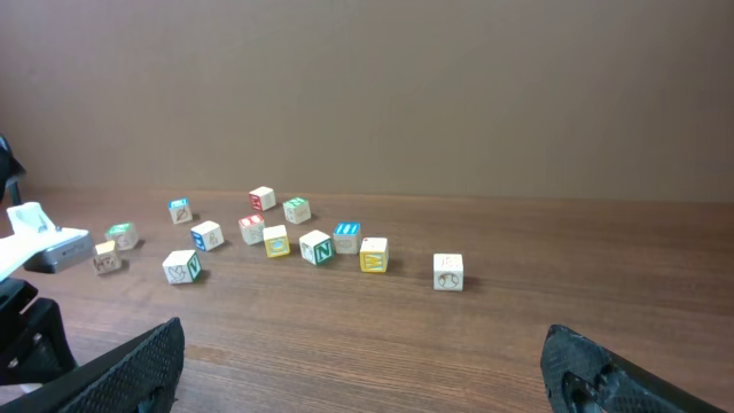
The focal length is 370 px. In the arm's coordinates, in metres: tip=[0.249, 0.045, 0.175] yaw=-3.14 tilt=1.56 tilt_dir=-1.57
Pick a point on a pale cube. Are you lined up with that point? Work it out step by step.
Pale cube: pixel (447, 262)
Spot straight below the gripper: below the image
Offset right in the image ~ 0.077 m
Offset up in the image ~ 0.265 m
Image right, in the arm's axes = (cos(yaw), sin(yaw)) = (cos(-3.14), sin(-3.14)) = (-1.000, -0.002)
Image up, in the arm's axes = (-sin(yaw), cos(yaw)) = (0.002, -1.000)
Move = offset right * image right + offset up * image up = 0.077 * (-1.000, -0.002) + 0.265 * (0.002, -1.000) = (-0.076, -0.265) m
Goal = tip + move = (0.249, 0.045) + (-0.076, -0.265) = (0.173, -0.220) m
Length of the move = sqrt((-0.076)**2 + (-0.265)**2) = 0.276 m
Lined up (within 0.02 m)? 0.276 >= 0.02, so no
